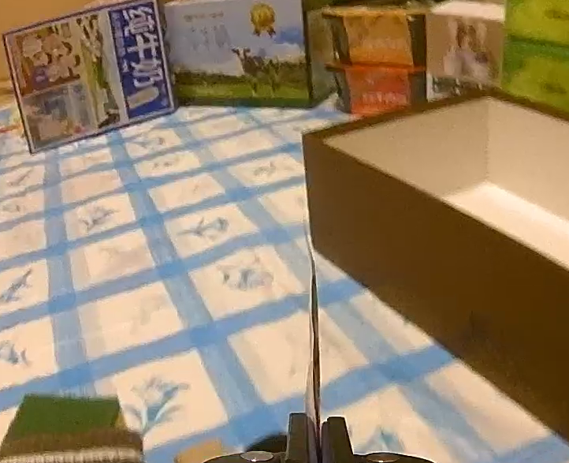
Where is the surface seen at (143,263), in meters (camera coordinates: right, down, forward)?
(-0.142, 0.030, 0.585)

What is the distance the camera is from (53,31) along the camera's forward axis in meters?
0.90

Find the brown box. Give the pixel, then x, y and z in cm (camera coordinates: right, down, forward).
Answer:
(474,257), at (12.0, 1.5, 36.2)

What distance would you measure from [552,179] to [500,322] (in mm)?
281

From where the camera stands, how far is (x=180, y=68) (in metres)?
1.05

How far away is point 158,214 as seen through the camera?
26.61 inches

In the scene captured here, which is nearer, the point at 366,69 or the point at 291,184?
the point at 291,184

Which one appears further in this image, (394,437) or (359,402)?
(359,402)

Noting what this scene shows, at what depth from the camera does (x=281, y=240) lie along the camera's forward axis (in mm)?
595

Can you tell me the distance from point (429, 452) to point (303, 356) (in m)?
0.13

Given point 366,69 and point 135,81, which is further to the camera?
point 135,81

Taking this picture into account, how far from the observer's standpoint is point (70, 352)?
1.532 ft

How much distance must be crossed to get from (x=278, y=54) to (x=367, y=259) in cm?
57.4

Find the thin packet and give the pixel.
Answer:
[314,341]

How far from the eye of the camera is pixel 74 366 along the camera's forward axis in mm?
450

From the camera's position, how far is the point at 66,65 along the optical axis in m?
0.94

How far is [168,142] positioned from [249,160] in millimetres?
182

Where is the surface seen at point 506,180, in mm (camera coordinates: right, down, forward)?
(249, -61, 634)

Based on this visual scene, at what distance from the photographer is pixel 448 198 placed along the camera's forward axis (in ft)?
2.09
